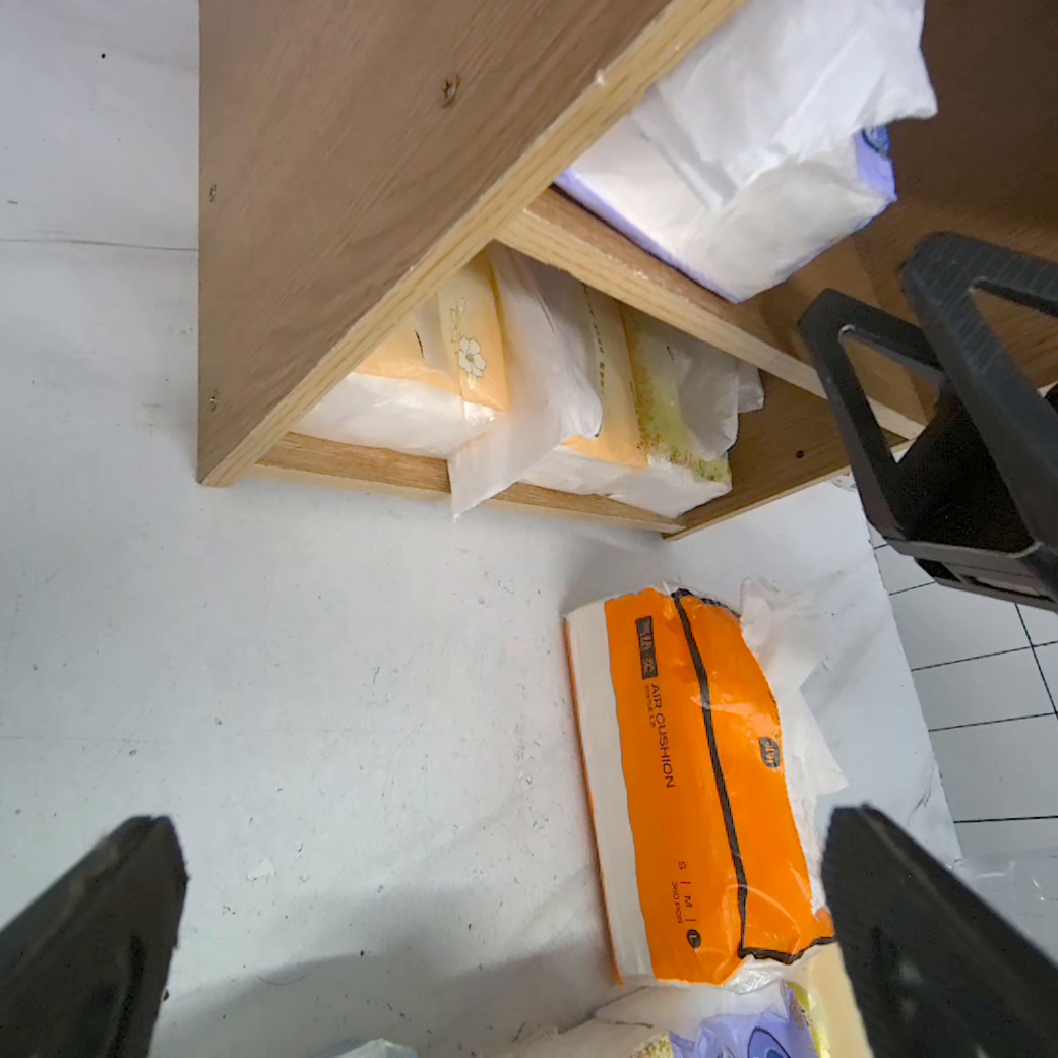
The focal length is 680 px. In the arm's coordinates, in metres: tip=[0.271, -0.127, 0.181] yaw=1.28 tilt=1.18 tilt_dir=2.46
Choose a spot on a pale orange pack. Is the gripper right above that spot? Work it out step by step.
Pale orange pack: pixel (704, 869)
Going straight down, the gripper lands at: (91, 870)
Gap right in the picture: about 0.220 m
Gap up in the picture: about 0.004 m
Picture right, in the arm's axes = (cos(yaw), sin(yaw)) = (cos(1.28), sin(1.28)) = (0.287, 0.958)
Picture up, in the arm's axes = (-sin(yaw), cos(yaw)) = (-0.958, 0.287)
Move = gap right * picture right + gap up * picture up = 0.220 * (0.287, 0.958) + 0.004 * (-0.958, 0.287) = (0.059, 0.212) m
Target = tip + move = (0.271, -0.127) + (0.059, 0.212) = (0.330, 0.085) m
Distance to move = sqrt(0.059^2 + 0.212^2) = 0.220 m
Lined up (within 0.02 m)? 0.220 >= 0.02, so no
